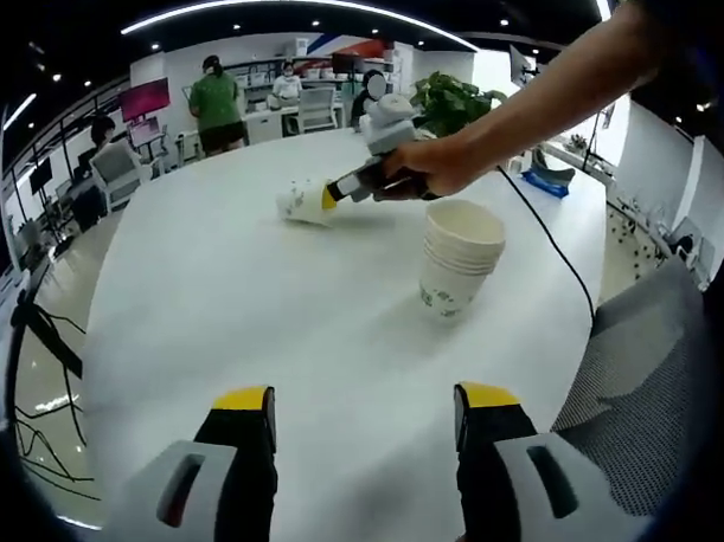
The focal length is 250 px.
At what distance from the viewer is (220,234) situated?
1.238 feet

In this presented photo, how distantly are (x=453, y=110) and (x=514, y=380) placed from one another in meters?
0.77

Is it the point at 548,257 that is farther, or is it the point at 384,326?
the point at 548,257

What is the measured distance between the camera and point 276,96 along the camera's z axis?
294.1 centimetres

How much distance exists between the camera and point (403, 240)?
1.206 ft

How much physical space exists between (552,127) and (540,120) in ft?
0.06

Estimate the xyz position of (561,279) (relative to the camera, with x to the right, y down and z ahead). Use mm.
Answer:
(320, 13, 309)

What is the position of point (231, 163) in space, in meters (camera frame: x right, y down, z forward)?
(-0.442, -0.365, 0.714)

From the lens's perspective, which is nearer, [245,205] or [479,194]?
[245,205]

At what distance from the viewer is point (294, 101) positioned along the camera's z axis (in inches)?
112.27

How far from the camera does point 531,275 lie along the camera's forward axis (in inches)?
12.46

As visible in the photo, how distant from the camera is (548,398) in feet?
0.58

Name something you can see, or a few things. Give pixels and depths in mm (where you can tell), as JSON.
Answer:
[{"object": "single cup", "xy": [299, 201], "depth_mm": 367}, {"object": "grey mesh chair", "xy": [639, 355]}, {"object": "white table", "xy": [273, 331], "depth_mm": 242}, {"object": "plant", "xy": [450, 101], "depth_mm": 610}, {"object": "black cable", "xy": [546, 231]}]

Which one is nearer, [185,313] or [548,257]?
[185,313]

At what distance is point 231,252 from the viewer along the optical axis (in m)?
0.34

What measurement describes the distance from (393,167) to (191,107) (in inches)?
89.66

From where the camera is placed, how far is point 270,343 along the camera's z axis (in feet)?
0.76

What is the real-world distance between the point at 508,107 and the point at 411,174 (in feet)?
0.55
